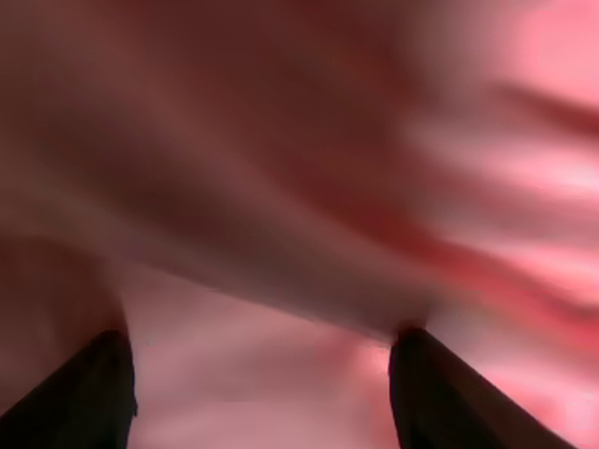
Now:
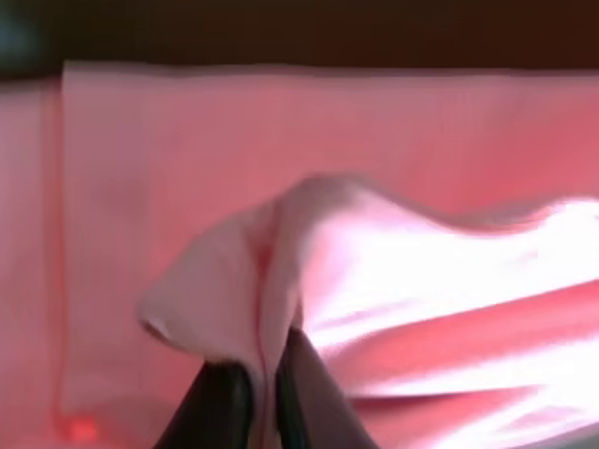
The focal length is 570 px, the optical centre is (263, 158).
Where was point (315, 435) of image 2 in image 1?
on the gripper
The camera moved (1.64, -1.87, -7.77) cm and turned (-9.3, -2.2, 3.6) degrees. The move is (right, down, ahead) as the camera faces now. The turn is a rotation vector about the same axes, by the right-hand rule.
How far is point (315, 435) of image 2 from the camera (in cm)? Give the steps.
Match in image 1: it moves with the camera, so can't triangulate
Estimated depth ≈ 6.0 cm
